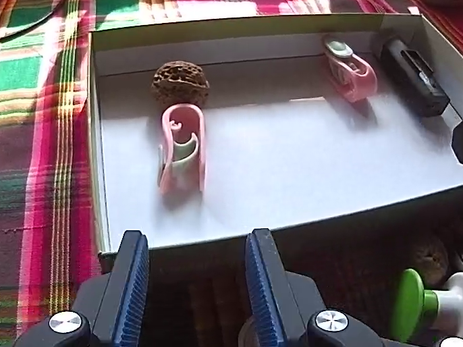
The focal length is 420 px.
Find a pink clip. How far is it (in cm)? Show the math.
Location: (181, 123)
Edge pixels: (160, 147), (204, 147)
Size in pixels = 204 - 160 = 44 px
Physical size ≈ 2.2 cm
Depth = focal length * physical size / size in pixels = 420 * 2.2 / 44 = 21.0 cm
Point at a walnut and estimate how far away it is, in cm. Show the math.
Location: (178, 81)
Edge pixels: (151, 84), (208, 83)
Size in pixels = sqrt((208 - 151)^2 + (84 - 83)^2) = 57 px
Physical size ≈ 3.1 cm
Depth = focal length * physical size / size in pixels = 420 * 3.1 / 57 = 22.8 cm
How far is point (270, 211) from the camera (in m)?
0.198
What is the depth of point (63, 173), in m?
0.211
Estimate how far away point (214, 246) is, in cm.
15.1
